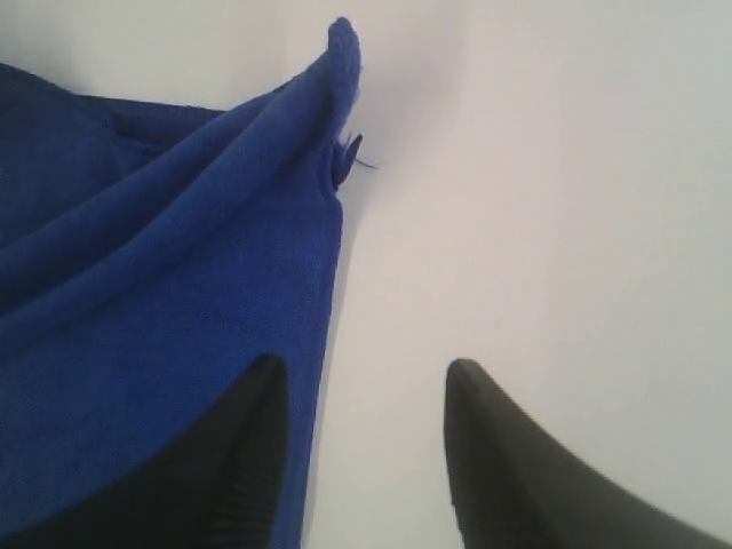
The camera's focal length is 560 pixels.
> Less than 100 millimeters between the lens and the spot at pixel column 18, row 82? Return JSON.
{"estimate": false}
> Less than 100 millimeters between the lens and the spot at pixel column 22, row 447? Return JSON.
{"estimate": false}
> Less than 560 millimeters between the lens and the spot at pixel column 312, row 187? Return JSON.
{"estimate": true}
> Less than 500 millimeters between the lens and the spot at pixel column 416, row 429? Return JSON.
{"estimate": true}
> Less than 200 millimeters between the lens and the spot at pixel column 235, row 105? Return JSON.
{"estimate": false}
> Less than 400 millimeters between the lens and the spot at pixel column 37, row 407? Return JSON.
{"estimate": true}
